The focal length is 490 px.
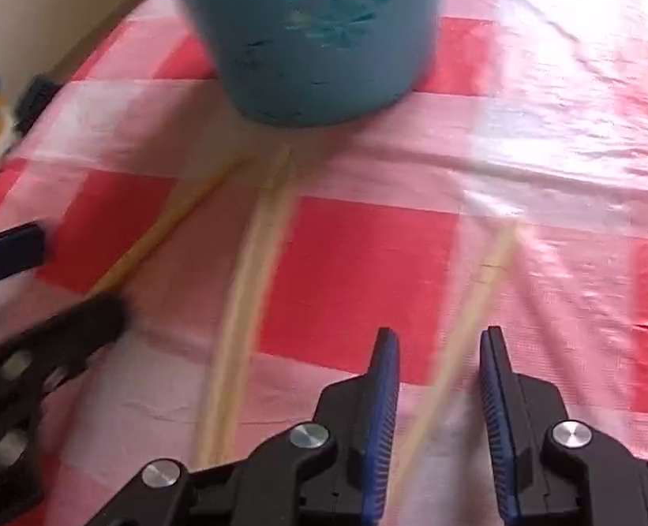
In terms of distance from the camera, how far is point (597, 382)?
0.369ft

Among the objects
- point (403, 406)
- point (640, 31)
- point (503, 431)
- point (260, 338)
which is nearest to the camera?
point (503, 431)

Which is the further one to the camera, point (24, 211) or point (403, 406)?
point (24, 211)

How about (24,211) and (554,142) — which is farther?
(24,211)

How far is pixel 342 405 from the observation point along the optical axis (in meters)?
0.097

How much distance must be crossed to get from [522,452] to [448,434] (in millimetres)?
44

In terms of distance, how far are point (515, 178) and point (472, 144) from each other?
0.069 ft

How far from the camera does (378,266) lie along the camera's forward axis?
0.148 metres

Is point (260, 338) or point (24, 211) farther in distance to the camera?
point (24, 211)

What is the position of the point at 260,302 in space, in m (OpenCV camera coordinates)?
(-0.020, 0.012, 0.151)

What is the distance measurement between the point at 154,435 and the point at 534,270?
12.6cm

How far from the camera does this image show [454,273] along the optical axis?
0.140 metres

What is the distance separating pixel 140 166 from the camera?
7.77 inches

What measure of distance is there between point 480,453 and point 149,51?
0.830 ft

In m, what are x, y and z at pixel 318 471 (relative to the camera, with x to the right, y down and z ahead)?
(-0.002, 0.036, 0.081)

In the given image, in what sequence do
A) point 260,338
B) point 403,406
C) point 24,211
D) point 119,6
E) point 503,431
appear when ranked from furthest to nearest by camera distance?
1. point 119,6
2. point 24,211
3. point 260,338
4. point 403,406
5. point 503,431

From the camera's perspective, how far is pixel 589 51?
17.2 centimetres

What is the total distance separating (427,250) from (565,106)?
8.1 cm

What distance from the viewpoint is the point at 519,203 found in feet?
0.477

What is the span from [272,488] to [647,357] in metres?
0.105

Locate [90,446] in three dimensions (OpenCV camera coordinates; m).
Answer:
(-0.081, 0.060, 0.141)

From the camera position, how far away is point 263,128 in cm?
19.0

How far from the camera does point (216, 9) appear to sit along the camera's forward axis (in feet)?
0.457
